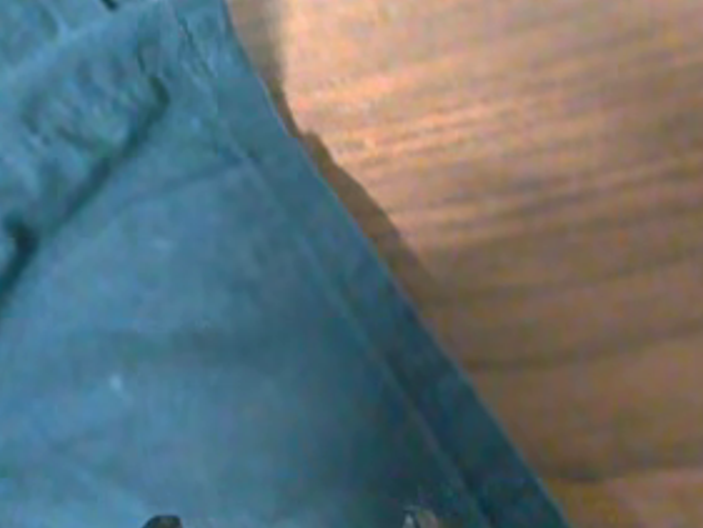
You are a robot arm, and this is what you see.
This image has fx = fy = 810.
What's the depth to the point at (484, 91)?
0.21 m
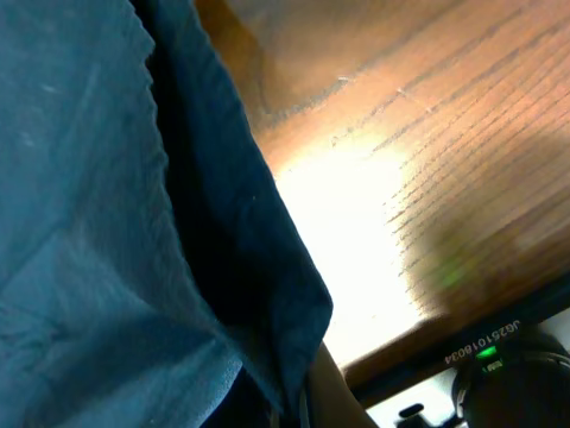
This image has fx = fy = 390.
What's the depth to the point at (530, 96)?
0.18 m
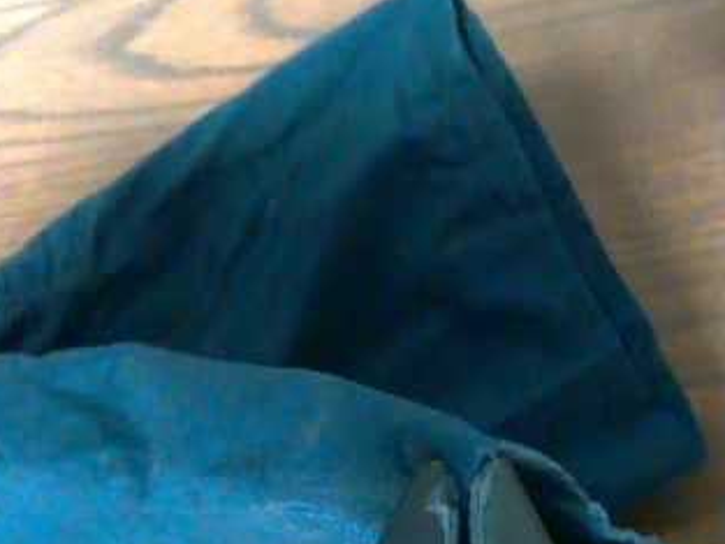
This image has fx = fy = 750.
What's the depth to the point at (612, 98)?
0.33 m
